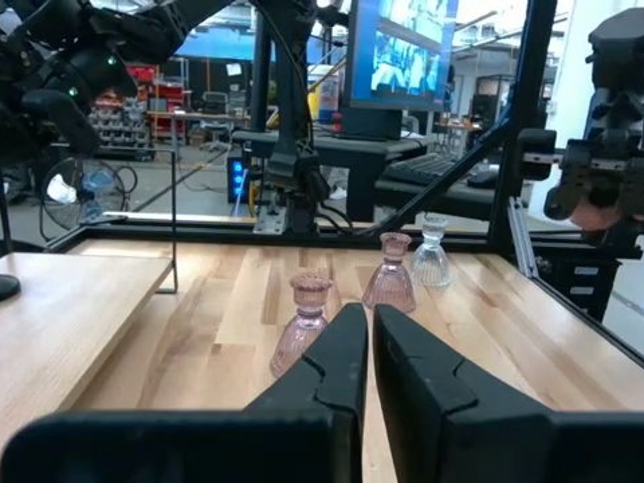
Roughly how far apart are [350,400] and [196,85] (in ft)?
13.095

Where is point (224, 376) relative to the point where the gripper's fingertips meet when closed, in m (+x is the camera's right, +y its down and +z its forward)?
(-0.102, 0.104, 0.291)

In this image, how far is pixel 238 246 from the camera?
2.272ft

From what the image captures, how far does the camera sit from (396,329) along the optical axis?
8.9 centimetres

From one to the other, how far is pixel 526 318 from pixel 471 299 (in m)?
0.072

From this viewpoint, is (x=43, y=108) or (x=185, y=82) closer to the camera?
(x=43, y=108)

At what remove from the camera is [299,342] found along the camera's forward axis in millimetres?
374

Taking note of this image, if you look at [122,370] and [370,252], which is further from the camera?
[370,252]

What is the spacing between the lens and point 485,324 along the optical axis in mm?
519

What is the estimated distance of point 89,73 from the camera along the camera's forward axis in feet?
1.385

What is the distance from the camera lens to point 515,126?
0.760m

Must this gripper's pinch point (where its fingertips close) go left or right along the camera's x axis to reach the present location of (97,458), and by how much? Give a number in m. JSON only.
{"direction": "left", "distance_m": 0.031}

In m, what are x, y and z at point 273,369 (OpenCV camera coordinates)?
(-0.044, 0.116, 0.394)

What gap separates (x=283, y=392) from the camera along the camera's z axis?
0.064m

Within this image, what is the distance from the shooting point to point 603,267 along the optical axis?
90.1 cm

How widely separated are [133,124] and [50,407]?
11.741 feet

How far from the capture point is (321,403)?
6.0 cm

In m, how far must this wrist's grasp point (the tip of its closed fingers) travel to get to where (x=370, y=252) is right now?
0.604

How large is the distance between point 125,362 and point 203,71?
12.079ft

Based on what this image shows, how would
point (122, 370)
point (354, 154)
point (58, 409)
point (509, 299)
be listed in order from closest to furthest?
point (58, 409)
point (122, 370)
point (509, 299)
point (354, 154)

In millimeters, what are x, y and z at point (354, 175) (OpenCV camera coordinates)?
(83, -167, 1094)

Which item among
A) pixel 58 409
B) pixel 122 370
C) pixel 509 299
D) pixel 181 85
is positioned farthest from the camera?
pixel 181 85

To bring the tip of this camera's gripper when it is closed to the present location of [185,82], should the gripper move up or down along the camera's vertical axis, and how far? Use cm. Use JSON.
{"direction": "up", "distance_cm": 133.9}

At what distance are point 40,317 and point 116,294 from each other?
63 mm

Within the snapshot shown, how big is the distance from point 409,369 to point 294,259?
1.926 feet

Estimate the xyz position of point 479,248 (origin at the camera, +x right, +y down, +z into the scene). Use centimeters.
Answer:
(28.6, 1.4, 78.2)

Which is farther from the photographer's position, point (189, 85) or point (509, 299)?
point (189, 85)
